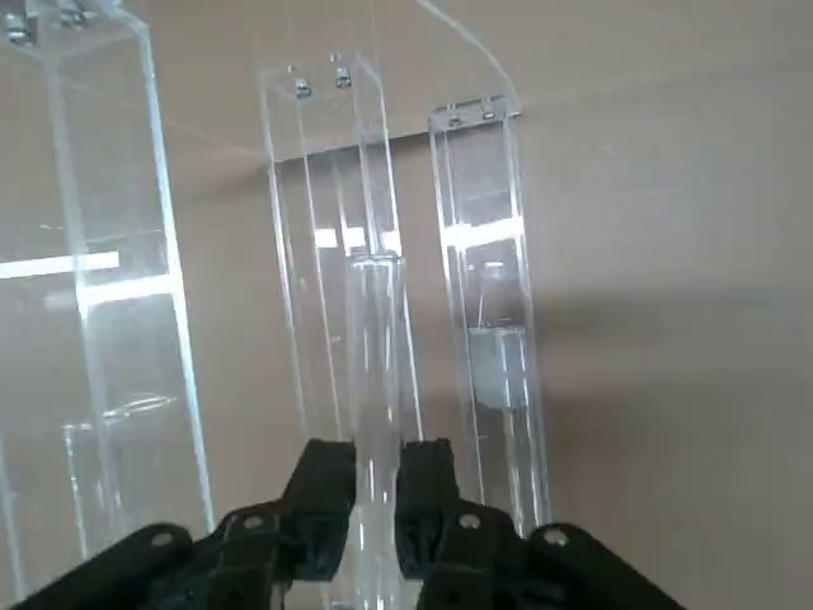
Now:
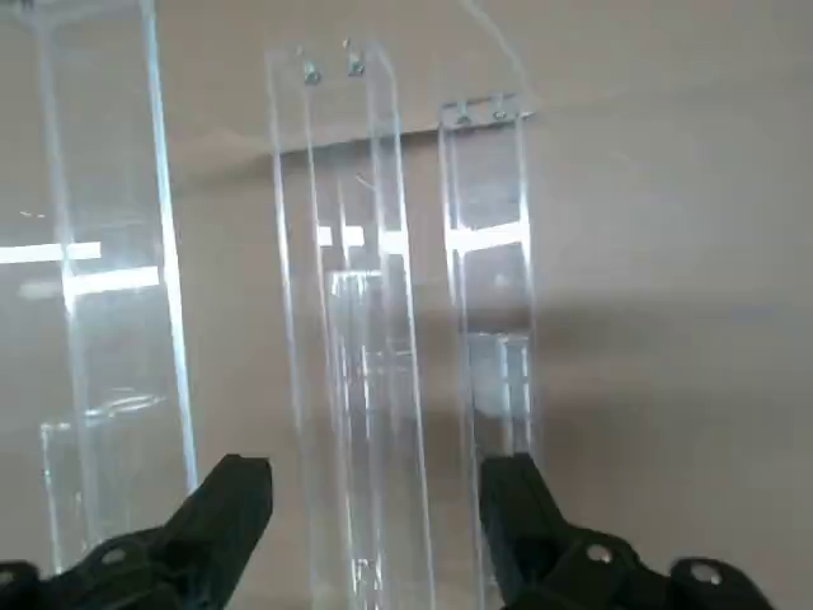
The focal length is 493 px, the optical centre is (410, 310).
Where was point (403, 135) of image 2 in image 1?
[393, 140]
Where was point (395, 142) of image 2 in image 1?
[386, 147]
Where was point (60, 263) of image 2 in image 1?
[74, 274]
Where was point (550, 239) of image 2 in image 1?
[543, 234]
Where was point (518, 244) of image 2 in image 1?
[512, 240]
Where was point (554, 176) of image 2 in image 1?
[545, 171]
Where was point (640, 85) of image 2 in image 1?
[626, 79]
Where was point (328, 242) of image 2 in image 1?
[332, 243]
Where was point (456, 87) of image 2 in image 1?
[446, 89]
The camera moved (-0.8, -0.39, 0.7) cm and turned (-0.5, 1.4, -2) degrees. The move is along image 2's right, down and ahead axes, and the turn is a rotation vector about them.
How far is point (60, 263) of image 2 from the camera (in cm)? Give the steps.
In image 1: (74, 274)
Lens distortion: small
With the camera's turn undone = (74, 274) rotated by (0.5, -1.4, 2) degrees = (57, 257)
Parallax in y = 257 - 263 = -6 px, too small to triangulate
Depth by eye ≈ 36.2 cm
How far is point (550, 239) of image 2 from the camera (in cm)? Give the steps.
In image 1: (543, 234)
Lens distortion: small
With the camera's turn undone = (543, 234) rotated by (0.5, -1.4, 2) degrees = (533, 235)
Parallax in x = 533 - 550 = -17 px
Pixels from centre = 533 - 410 = 123 px
Depth = (focal length * move right - pixels from centre * move ahead) / parallax = (493 * (-0.8) - 123 * 0.7) / (-17) = (-394.4 - 86.1) / (-17) = -480.5 / (-17) = 28.3 cm
